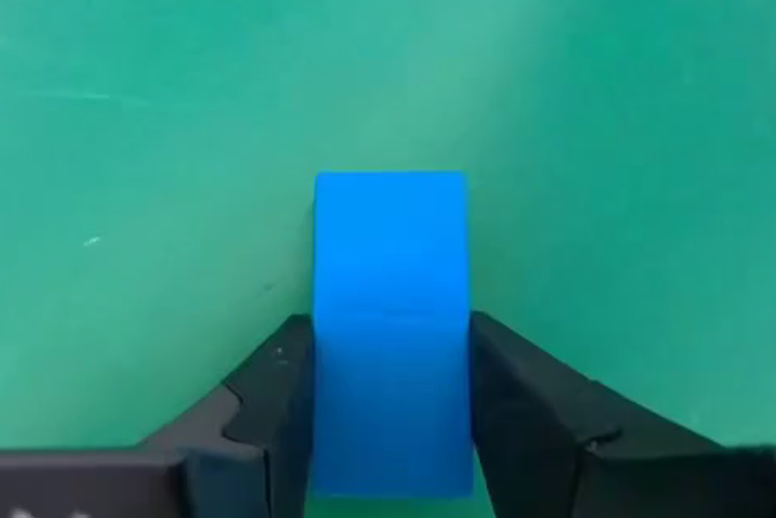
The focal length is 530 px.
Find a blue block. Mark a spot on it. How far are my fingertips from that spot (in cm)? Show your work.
Where the fingertips would meet: pixel (383, 345), depth ≈ 11.0 cm
Blue block: pixel (392, 452), depth ≈ 9.6 cm
Ahead = object depth − fingertip depth = 9.6 − 11.0 = -1.4 cm
Right of the fingertips ≈ 0.1 cm
Down from the fingertips ≈ 1.7 cm
Distance = √(ahead² + right² + down²) = √((-1.4)² + 0.1² + 1.7²) = 2.2 cm
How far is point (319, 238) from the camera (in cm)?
10.3
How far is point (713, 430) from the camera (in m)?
0.115
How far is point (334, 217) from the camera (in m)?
0.104
